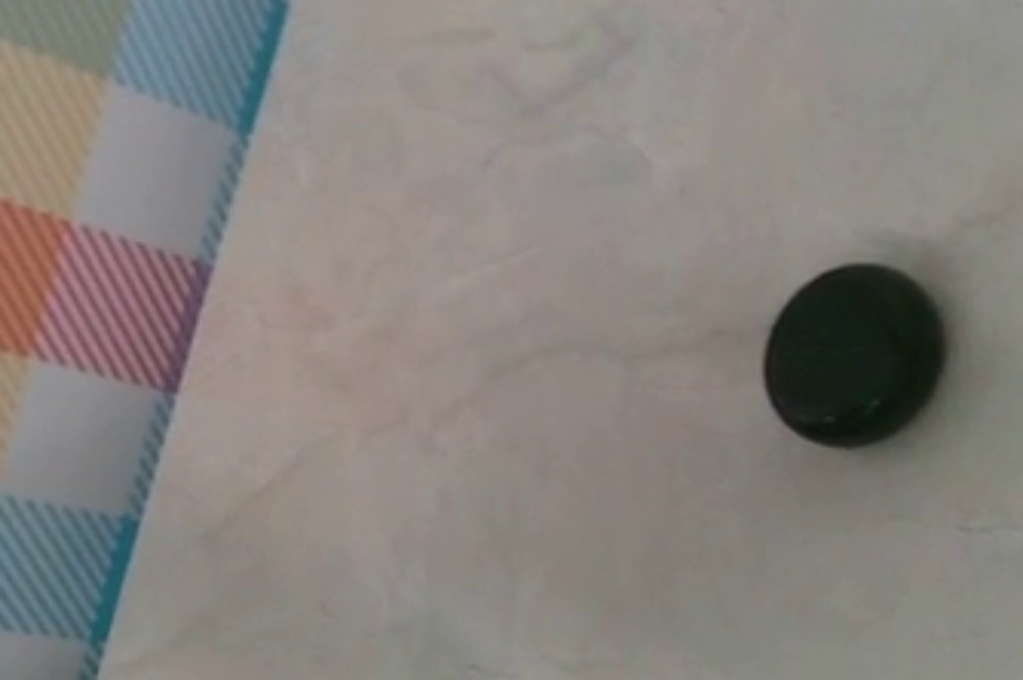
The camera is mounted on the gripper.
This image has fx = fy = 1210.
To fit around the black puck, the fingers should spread 46 mm.
